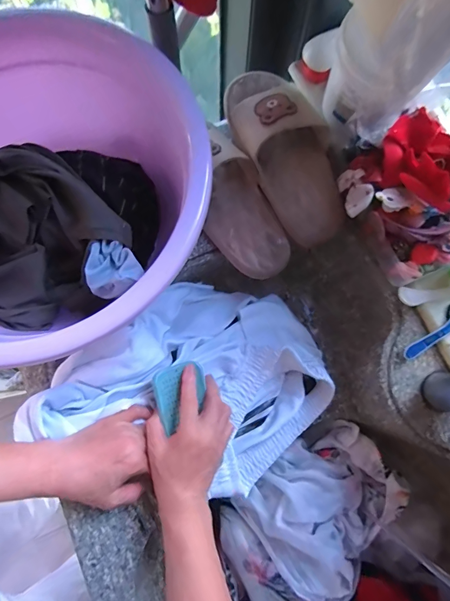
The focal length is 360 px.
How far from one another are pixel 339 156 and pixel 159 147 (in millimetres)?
263

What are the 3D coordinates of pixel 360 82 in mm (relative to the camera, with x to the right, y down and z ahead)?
(167, -269, 446)

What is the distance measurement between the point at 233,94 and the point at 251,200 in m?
0.147

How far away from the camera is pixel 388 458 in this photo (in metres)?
0.603

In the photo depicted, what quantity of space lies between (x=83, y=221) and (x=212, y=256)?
18.5cm

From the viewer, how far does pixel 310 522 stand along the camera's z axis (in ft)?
1.625

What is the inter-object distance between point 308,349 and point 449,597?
0.444m

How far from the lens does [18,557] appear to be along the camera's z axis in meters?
1.095

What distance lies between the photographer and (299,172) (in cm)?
49.7

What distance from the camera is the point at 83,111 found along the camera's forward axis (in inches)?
19.25

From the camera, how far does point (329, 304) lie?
0.603m

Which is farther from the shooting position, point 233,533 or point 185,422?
point 233,533

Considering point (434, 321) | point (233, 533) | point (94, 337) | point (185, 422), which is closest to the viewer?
point (94, 337)

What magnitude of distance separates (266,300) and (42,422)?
0.343 meters

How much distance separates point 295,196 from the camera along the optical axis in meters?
0.494

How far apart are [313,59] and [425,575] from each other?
31.91 inches

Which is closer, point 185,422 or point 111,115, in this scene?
point 185,422

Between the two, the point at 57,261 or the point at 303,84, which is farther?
the point at 303,84

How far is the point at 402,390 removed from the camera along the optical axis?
1.562 feet

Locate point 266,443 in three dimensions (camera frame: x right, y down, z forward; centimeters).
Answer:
(6.0, 20.7, 52.5)

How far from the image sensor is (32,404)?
408 mm

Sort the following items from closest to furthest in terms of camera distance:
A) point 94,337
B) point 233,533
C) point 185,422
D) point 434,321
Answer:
point 94,337 < point 185,422 < point 434,321 < point 233,533

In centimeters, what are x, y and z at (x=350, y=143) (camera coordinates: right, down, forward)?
(16.9, -21.2, 48.7)
